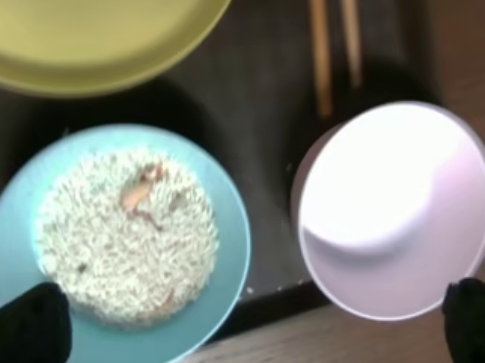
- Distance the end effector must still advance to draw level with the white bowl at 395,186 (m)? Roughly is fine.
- 0.19 m
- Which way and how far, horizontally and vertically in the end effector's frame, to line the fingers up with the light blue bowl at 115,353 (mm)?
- 69 mm to the left, 134 mm down
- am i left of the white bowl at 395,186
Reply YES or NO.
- YES
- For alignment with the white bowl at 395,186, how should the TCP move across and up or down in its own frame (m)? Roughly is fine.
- 0.09 m to the right, 0.09 m down
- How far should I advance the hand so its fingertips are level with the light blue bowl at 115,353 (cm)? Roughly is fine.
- 10 cm
